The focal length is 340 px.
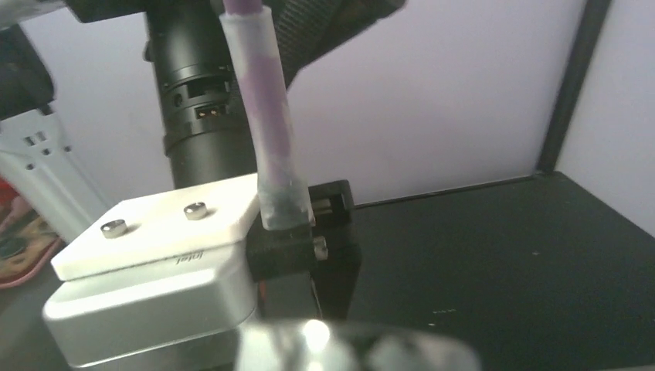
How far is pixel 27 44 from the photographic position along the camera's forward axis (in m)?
0.300

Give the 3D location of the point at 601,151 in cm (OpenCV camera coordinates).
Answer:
(52.2, -6.5, 62.2)

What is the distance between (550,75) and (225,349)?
785 mm

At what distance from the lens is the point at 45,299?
1.820 ft

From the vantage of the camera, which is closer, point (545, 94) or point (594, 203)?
point (594, 203)

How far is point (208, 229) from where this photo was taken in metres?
0.071

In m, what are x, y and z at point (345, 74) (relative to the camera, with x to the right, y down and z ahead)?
(0.040, -0.202, 0.603)

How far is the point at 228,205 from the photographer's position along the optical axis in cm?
8.1

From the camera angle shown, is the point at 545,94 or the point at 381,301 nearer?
the point at 381,301

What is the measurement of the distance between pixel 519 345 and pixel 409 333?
134 mm

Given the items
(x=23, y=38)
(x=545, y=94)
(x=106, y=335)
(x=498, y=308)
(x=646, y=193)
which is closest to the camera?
(x=106, y=335)

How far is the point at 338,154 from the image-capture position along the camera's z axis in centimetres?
68.9

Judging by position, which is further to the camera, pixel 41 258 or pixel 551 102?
pixel 551 102

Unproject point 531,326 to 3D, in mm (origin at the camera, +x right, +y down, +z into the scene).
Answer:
(274, 184, 435)

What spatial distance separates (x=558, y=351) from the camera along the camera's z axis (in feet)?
1.331

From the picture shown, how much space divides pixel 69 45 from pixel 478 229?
745mm

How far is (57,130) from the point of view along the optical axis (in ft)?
1.029

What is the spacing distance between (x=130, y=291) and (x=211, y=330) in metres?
0.018

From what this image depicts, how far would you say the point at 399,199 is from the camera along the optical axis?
2.284 ft

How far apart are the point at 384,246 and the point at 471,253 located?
14.3 centimetres

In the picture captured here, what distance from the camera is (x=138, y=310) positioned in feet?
0.213

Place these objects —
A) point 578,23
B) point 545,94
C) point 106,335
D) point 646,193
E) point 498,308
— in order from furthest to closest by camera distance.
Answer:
point 545,94 > point 578,23 > point 646,193 > point 498,308 > point 106,335

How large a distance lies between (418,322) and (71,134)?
664mm
